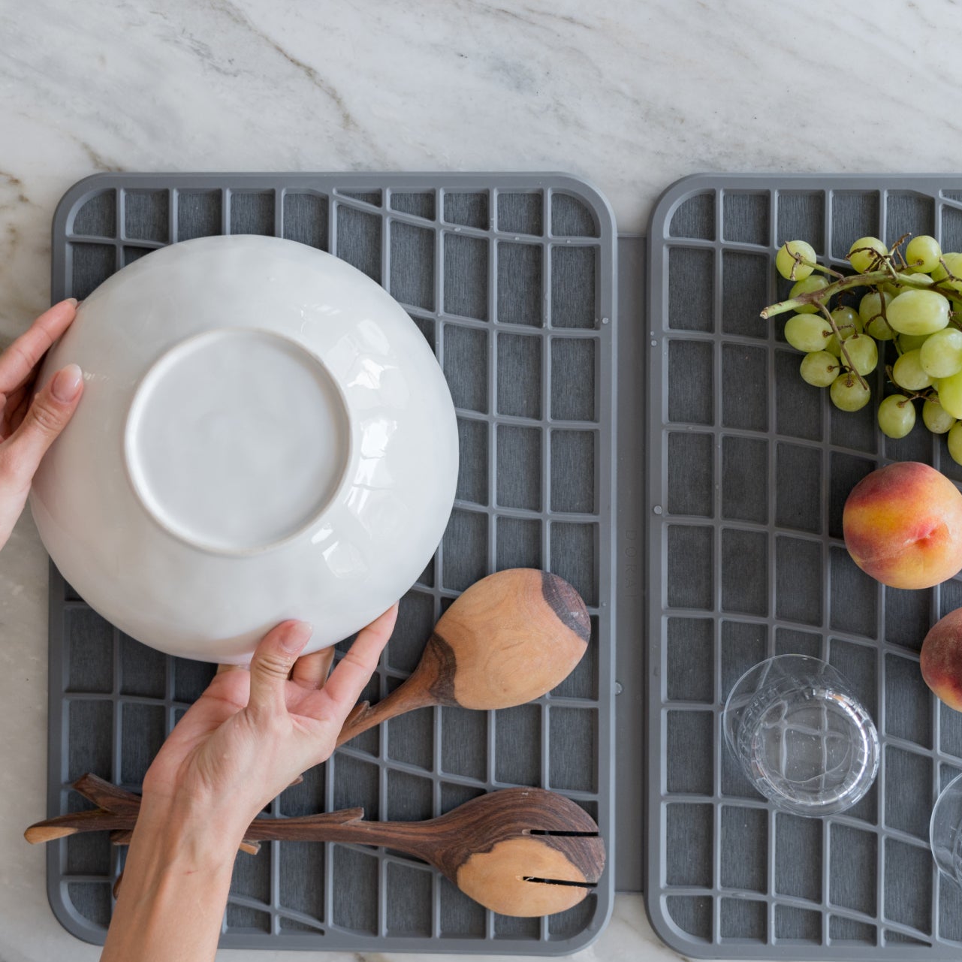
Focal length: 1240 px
[request] What's the depth to the wooden serving spoon seen at 456,842?
[reply] 71.5 centimetres or so.
[request] Find the real distance, not the image one, between the light wood spoon bowl seen at 491,649 and the clear drinking glass seen at 801,736.
[reply] The distance is about 18.3 centimetres.
[request] need distance the peach seen at 908,526 to the grey silicone drying mat seen at 509,511
[reply] They're about 22.3 centimetres apart.
[request] how far apart the wooden serving spoon seen at 456,842 and the white ceramic bowl seen at 247,448
[reply] About 27.0 centimetres.
[request] Who's farther from the camera here, the white ceramic bowl seen at 247,448 or the light wood spoon bowl seen at 491,649?
[reply] The light wood spoon bowl, I'd say.
[request] Find the distance between the grey silicone drying mat seen at 509,511 and the camera.
[reply] I'd estimate 72.3 centimetres.
